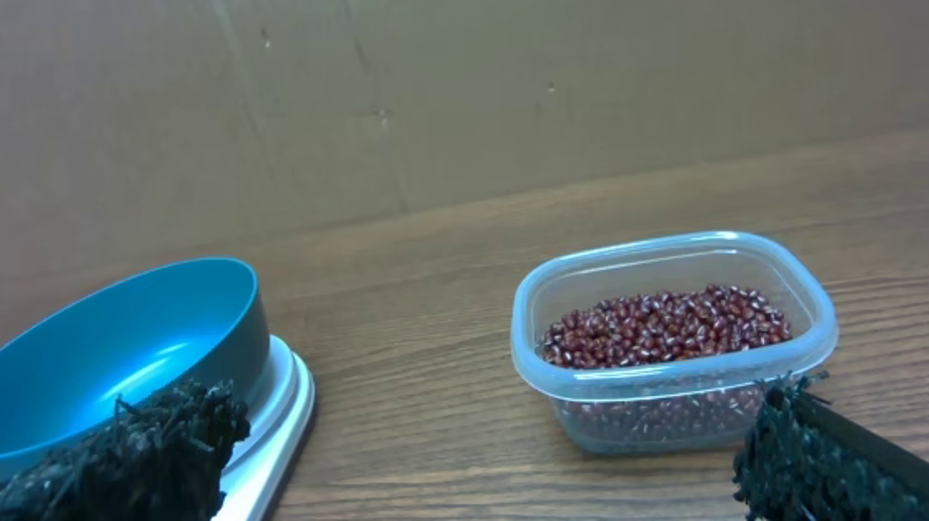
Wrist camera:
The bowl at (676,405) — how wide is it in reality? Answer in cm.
about 15.0 centimeters
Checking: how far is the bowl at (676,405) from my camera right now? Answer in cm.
about 25.3 centimeters
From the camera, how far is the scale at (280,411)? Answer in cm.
about 33.1 centimeters
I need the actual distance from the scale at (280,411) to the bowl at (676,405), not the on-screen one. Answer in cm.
about 23.4 centimeters
